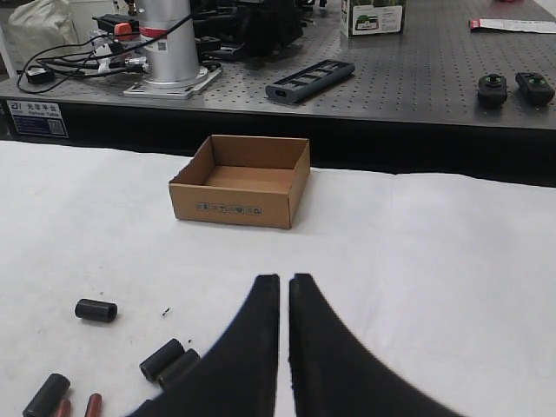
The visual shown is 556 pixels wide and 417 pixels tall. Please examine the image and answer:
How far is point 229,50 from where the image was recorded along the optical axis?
91.3cm

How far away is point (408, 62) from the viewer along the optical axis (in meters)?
0.87

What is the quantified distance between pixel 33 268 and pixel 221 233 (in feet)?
0.68

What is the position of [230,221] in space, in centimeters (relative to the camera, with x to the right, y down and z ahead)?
(-6.4, 4.0, 52.0)

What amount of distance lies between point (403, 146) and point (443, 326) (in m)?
0.33

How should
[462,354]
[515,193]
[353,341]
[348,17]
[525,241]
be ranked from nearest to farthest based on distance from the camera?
[353,341], [462,354], [525,241], [515,193], [348,17]

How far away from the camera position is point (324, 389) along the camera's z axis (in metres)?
0.07

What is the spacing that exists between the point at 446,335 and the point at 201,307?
0.22m

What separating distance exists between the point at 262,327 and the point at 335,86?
2.361 feet

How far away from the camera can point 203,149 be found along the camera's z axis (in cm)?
60.6

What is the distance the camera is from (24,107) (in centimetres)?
80.5

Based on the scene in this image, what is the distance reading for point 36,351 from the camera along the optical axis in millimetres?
378

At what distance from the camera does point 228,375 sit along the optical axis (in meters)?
0.07

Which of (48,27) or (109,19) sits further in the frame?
(48,27)

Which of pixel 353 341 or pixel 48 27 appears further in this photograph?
pixel 48 27

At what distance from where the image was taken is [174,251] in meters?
0.48

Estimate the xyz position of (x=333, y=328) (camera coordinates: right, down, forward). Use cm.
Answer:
(1.0, 2.9, 8.7)

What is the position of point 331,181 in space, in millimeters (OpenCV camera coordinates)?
(68, -11, 597)

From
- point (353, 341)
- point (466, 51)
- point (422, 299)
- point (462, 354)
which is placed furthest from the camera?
point (466, 51)

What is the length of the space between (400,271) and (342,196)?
0.15m

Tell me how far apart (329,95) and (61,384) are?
561 millimetres

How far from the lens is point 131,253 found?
1.599ft

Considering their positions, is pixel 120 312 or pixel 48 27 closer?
pixel 120 312
